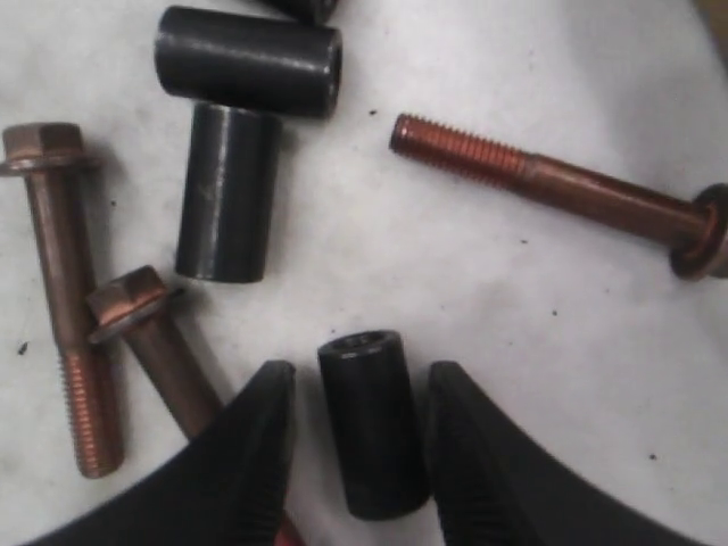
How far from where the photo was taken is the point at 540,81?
4.79 inches

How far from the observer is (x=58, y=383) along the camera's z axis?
4.95 inches

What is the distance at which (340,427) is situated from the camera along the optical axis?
4.46 inches

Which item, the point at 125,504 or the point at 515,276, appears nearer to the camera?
the point at 125,504

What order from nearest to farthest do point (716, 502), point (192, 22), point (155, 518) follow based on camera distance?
point (155, 518), point (192, 22), point (716, 502)

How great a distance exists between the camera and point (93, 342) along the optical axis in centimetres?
11.0

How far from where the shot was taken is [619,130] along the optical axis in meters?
0.122

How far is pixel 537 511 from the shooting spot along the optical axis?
6.7 centimetres

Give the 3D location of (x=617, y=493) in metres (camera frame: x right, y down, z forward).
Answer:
(0.057, 0.055, 0.126)

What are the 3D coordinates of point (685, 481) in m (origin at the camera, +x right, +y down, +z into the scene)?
(0.072, 0.052, 0.126)

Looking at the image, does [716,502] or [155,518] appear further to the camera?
[716,502]

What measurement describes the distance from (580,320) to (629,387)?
19mm

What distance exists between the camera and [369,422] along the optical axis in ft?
0.362

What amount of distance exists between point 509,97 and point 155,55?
0.073 metres

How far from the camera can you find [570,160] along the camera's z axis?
0.122 meters

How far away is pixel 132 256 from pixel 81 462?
4.5cm

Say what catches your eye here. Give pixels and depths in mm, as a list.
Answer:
- lone sleeve [373, 423]: 110 mm

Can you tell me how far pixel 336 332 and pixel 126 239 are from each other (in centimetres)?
5.1
